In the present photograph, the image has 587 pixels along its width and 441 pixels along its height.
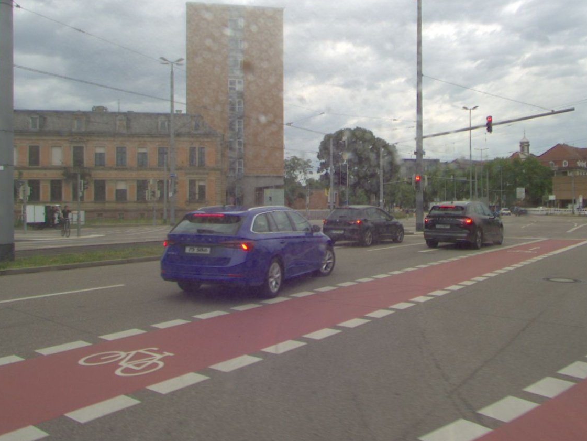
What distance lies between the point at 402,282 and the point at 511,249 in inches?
375

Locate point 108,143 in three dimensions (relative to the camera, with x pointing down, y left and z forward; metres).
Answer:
(-9.55, 23.75, 66.21)

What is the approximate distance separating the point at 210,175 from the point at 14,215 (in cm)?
5529

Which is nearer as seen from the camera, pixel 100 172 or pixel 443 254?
pixel 443 254

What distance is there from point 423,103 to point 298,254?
2306 cm

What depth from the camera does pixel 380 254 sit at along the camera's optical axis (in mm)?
15787

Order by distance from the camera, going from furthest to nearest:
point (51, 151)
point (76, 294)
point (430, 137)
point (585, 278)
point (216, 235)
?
point (51, 151)
point (430, 137)
point (585, 278)
point (76, 294)
point (216, 235)

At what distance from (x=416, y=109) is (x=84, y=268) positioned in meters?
22.5

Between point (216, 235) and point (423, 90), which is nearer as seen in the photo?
point (216, 235)

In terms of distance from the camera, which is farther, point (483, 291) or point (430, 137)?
point (430, 137)

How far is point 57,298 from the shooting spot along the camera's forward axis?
8256mm

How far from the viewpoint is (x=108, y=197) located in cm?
6631

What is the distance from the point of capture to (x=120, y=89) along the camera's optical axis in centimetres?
1859

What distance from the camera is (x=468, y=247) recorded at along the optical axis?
60.5 feet

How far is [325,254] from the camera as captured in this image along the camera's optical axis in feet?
35.7

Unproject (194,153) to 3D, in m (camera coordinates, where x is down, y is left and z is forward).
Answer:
(-8.41, 12.93, 67.32)

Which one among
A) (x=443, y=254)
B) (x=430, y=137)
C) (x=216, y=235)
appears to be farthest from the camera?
(x=430, y=137)

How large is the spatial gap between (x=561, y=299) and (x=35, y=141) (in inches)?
2692

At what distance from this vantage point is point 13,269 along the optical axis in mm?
11094

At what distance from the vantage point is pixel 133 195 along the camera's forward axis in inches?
2629

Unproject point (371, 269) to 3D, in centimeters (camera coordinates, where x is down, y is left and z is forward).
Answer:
(111, -184, 1212)

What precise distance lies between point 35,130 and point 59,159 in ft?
13.8

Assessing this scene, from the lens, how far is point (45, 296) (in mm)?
8353
